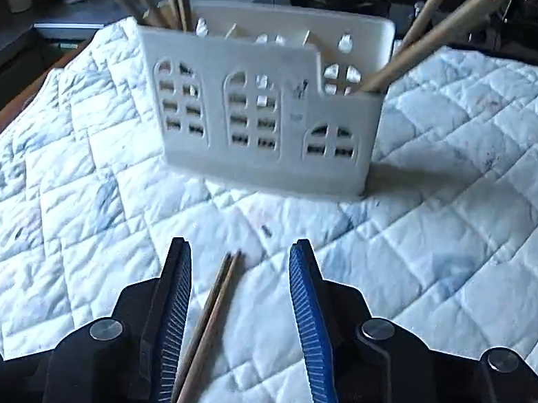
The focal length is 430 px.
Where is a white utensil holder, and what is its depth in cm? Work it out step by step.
Position in the image: (254, 104)
Opposite edges: (149, 82), (380, 111)
Apparent size = sqrt((380 - 149)^2 + (111 - 82)^2) = 233 px
Actual size ≈ 18.3 cm
Depth = focal length * actual size / apparent size = 430 * 18.3 / 233 = 33.8 cm
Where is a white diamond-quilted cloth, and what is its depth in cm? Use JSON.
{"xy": [487, 231], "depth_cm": 31.1}
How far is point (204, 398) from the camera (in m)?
0.230
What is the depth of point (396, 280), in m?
0.288
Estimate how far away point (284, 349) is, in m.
0.254
